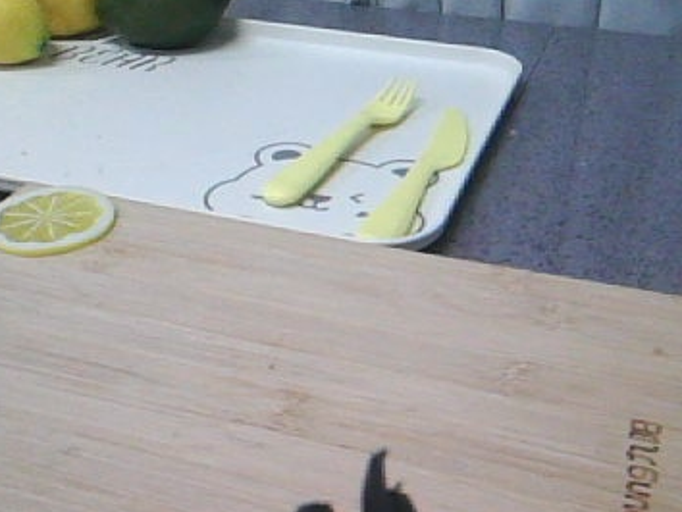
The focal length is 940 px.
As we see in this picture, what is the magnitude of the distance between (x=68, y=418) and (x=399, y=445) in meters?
0.115

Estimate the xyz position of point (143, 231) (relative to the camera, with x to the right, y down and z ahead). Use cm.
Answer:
(-9.0, -1.1, 43.1)

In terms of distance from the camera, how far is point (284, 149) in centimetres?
53.5

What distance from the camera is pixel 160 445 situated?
31.3 cm

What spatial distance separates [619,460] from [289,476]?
4.22 inches

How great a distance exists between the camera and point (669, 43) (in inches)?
26.63

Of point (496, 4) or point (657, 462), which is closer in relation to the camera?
point (657, 462)

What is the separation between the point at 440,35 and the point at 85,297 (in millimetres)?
401

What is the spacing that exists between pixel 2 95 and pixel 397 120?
25.1 cm

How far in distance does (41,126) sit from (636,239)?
34.4 cm

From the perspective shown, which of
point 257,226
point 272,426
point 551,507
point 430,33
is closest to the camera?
point 551,507

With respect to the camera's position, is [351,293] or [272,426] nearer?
[272,426]

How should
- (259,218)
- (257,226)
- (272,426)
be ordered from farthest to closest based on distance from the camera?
(259,218) > (257,226) > (272,426)

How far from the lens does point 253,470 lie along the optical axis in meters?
0.303

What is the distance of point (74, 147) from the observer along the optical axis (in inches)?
21.21

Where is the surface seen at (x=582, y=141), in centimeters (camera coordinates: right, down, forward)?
(13.9, -6.5, 54.5)

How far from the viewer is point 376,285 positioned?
15.41 inches

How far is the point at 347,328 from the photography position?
36.8 centimetres

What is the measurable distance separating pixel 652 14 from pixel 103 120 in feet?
1.284

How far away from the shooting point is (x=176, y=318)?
14.76 inches

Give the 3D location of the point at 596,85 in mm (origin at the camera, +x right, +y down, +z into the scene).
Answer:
(164, -109, 614)

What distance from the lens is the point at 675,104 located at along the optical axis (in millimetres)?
585

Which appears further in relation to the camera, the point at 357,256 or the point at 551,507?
the point at 357,256
